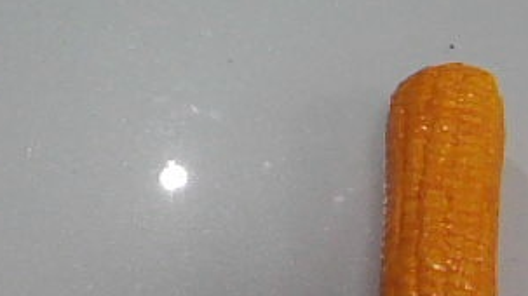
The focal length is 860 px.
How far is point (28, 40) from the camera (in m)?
0.411
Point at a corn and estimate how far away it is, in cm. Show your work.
Location: (446, 108)
Endpoints: (385, 235), (498, 240)
Span in the image = sqrt((498 - 385)**2 + (240 - 235)**2) = 113 px
Real span ~ 3.8 cm
Distance from the camera = focal length * real span / span in the image = 860 * 3.8 / 113 = 28.9 cm
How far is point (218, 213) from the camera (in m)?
0.349
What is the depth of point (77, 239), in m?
0.349
